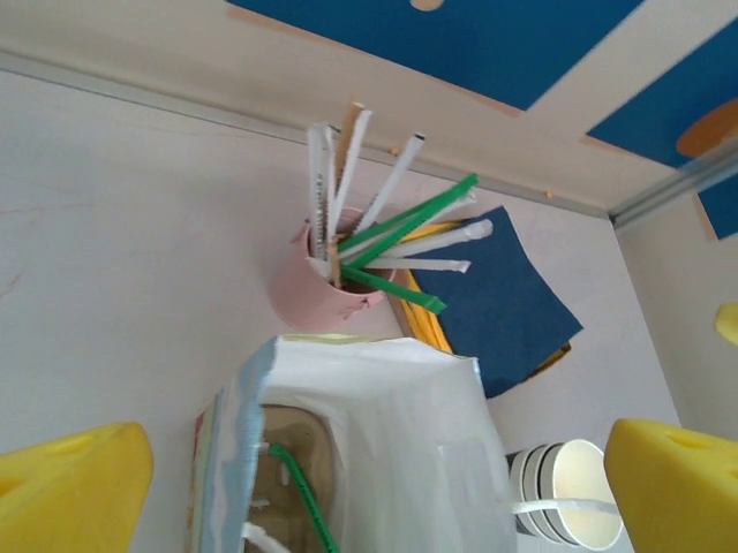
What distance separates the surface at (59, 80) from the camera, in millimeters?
482 mm
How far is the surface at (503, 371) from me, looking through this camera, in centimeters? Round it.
52 cm
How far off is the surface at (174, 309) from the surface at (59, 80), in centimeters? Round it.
29 cm
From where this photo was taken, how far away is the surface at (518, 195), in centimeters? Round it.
79 cm
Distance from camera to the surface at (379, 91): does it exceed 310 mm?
yes
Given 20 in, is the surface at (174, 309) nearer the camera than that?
yes
